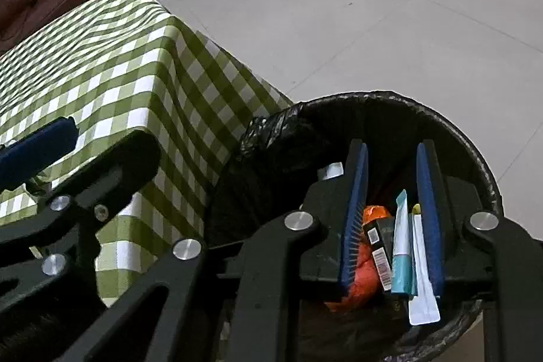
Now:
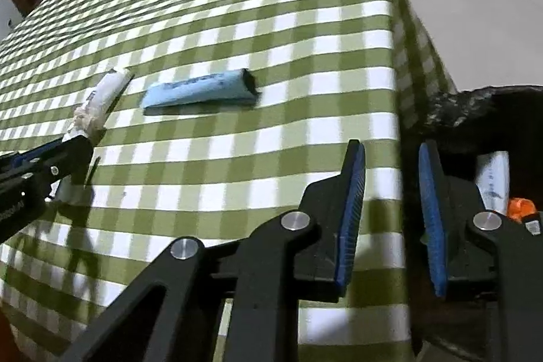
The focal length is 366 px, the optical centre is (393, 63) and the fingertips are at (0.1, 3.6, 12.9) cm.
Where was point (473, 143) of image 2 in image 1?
[306, 159]
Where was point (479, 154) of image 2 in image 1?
[318, 168]
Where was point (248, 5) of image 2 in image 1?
[78, 73]
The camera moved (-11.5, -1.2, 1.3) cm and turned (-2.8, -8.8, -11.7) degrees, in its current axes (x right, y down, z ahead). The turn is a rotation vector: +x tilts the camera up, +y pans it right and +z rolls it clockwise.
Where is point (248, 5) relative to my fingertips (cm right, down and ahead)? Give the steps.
In image 1: (78, 73)
Lens distortion: too large to triangulate
Depth ≈ 23.7 cm
Right of the camera ≈ -10.0 cm
Down from the camera ≈ -4.0 cm
From the fingertips = (right, down, depth) - fingertips = (-10.0, -4.0, 23.7) - (0.1, 3.6, 12.9) = (-10.1, -7.6, 10.8) cm
Would the fingertips close on that exact spot? no
